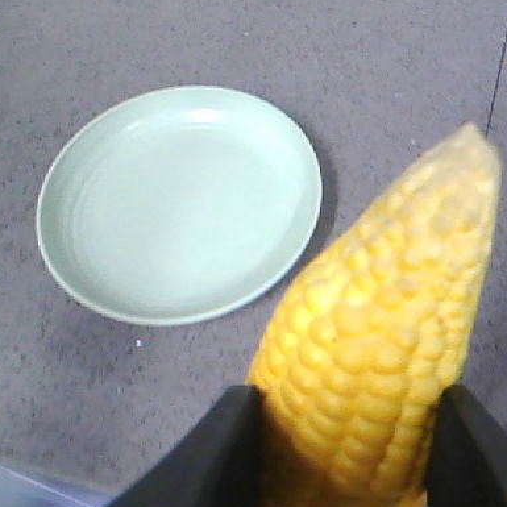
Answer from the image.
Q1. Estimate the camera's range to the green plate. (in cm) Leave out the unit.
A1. 47.8

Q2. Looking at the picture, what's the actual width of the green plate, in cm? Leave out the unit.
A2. 19.8

